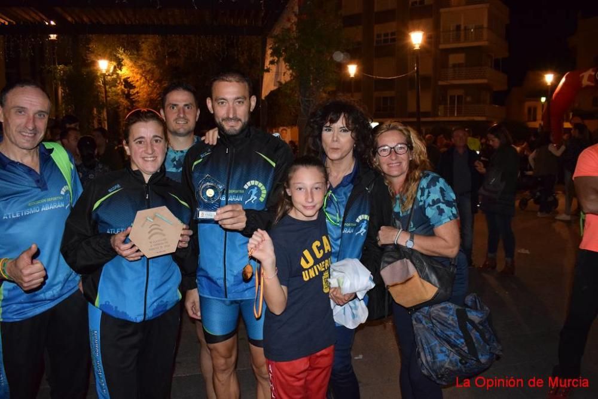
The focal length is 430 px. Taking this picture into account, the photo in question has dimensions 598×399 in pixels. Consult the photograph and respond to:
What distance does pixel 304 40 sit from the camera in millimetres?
8477

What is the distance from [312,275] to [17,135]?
2.08 m

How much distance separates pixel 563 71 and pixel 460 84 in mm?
13217

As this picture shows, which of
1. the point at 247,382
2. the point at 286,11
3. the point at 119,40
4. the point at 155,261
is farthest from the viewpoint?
the point at 119,40

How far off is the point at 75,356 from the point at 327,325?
1.75 meters

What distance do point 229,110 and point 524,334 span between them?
424 centimetres

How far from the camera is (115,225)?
274cm

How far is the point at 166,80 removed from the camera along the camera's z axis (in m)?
21.3

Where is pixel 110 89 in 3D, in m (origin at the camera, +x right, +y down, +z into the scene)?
(-9.02, -5.29, 20.77)

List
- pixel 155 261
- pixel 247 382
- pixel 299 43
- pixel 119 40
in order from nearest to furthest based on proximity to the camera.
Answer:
1. pixel 155 261
2. pixel 247 382
3. pixel 299 43
4. pixel 119 40

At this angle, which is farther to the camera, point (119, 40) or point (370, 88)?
point (370, 88)

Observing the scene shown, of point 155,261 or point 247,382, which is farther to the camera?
point 247,382

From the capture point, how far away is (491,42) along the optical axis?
3350 cm

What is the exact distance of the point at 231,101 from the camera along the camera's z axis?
3.08m

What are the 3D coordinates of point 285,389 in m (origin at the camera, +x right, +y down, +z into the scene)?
(-0.08, 1.17, 2.66)

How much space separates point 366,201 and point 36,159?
88.7 inches

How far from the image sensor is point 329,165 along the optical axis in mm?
3225

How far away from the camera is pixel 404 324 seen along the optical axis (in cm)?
308

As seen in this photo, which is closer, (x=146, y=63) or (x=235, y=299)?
(x=235, y=299)

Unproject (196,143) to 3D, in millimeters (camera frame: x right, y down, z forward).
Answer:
(-784, -428, 3312)

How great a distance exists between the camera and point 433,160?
862 cm

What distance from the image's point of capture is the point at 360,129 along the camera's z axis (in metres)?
3.14

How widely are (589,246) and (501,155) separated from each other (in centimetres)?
404
